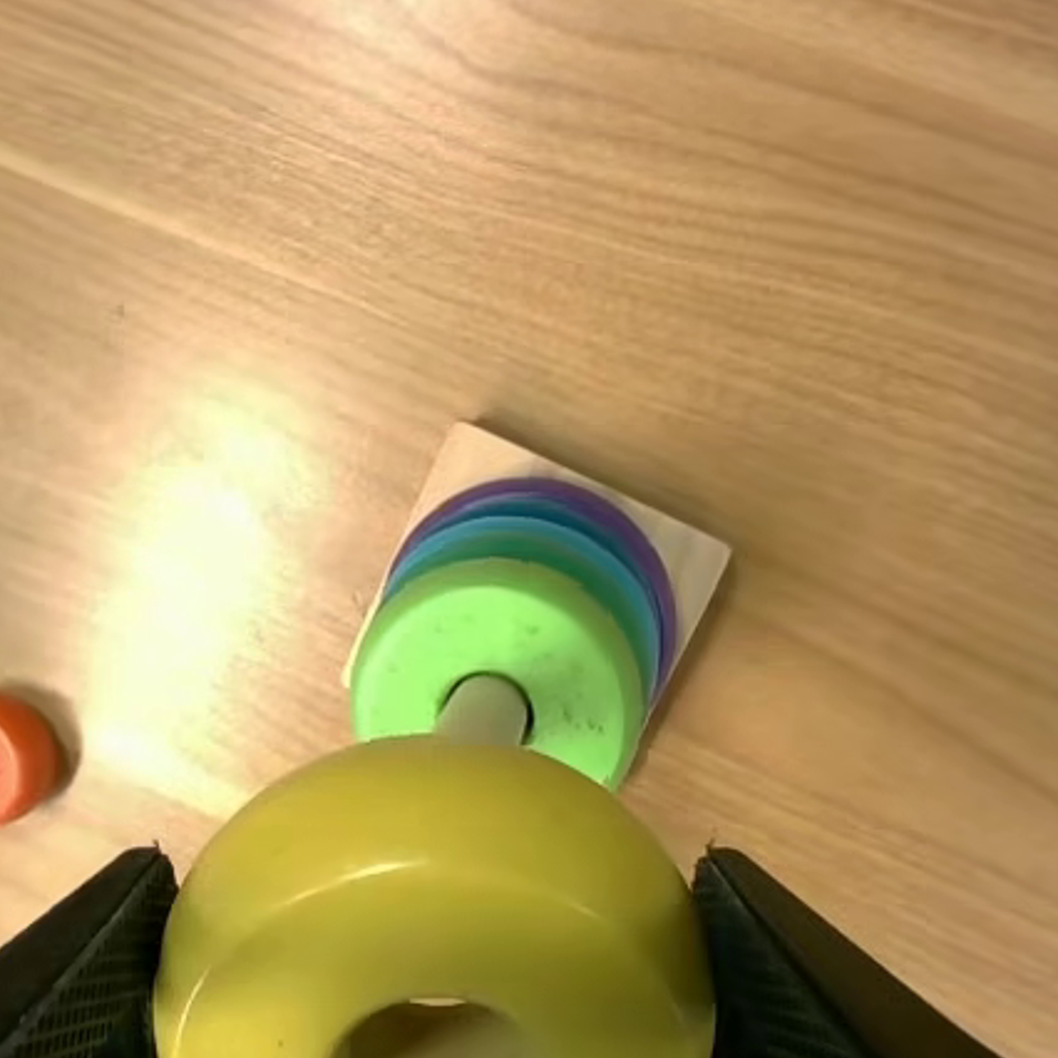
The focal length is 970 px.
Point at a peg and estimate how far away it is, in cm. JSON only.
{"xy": [480, 714], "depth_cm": 15.9}
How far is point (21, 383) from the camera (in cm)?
30.7
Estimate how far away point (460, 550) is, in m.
0.203
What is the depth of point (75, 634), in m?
0.314
